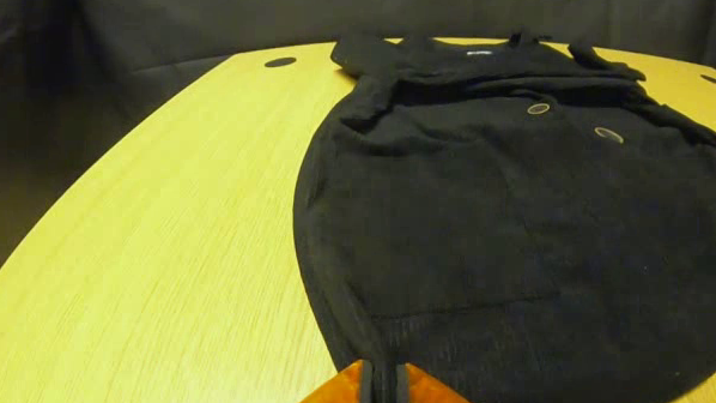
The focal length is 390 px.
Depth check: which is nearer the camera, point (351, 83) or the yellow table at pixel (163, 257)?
It's the yellow table at pixel (163, 257).

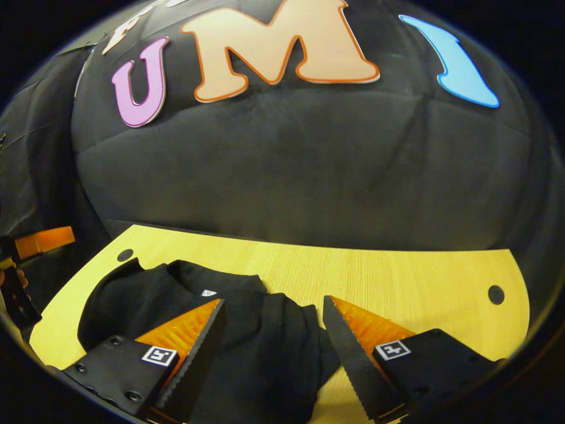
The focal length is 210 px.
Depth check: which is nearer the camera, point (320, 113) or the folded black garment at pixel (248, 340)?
It's the folded black garment at pixel (248, 340).

